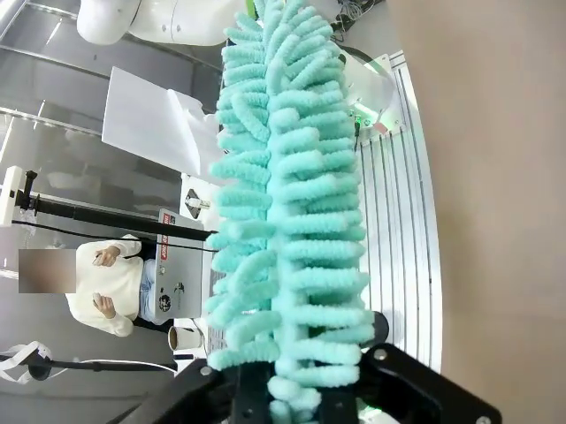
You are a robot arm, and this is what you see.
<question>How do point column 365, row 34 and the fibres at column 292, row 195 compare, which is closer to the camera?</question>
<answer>The fibres at column 292, row 195.</answer>
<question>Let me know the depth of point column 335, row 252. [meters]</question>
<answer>0.10 meters.</answer>
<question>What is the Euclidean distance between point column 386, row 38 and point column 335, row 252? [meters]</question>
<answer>2.00 meters.</answer>
